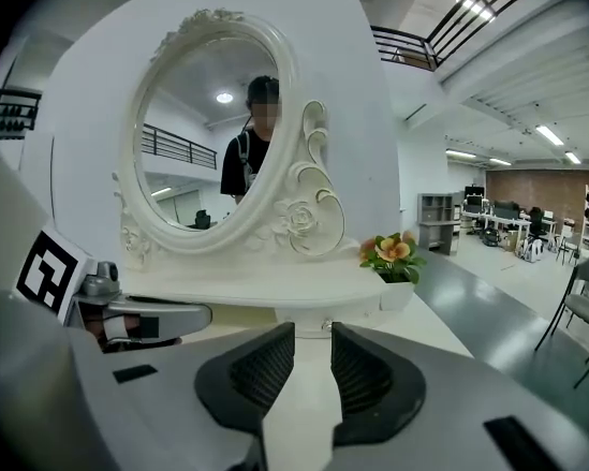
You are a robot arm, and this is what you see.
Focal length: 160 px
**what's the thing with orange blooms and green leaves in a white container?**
a potted flower plant

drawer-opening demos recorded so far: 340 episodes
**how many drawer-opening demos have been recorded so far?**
340 episodes have been recorded so far.

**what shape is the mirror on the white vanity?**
oval

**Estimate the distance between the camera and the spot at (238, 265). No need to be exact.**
332 millimeters.

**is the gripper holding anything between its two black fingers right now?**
No, there's nothing between the fingers.

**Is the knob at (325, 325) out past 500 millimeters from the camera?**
No.

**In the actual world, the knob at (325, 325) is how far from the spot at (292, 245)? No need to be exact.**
151 millimeters.

